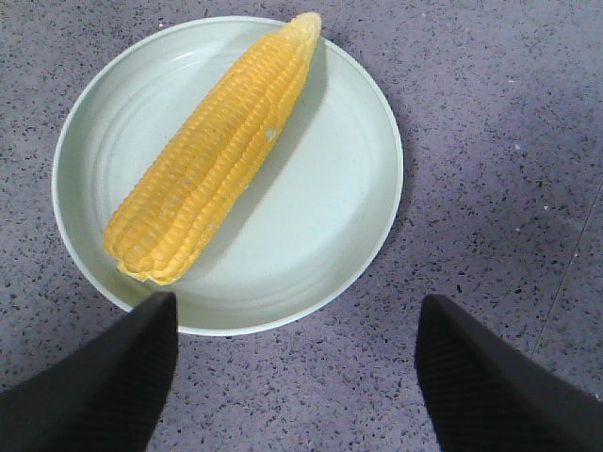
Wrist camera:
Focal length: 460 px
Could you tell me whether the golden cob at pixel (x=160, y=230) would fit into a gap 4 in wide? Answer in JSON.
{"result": true}
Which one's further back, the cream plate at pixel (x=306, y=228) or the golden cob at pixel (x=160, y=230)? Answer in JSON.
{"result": "cream plate"}
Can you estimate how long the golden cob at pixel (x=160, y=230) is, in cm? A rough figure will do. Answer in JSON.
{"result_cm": 18}
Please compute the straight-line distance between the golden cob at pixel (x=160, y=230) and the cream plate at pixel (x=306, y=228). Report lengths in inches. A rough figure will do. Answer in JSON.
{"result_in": 3}
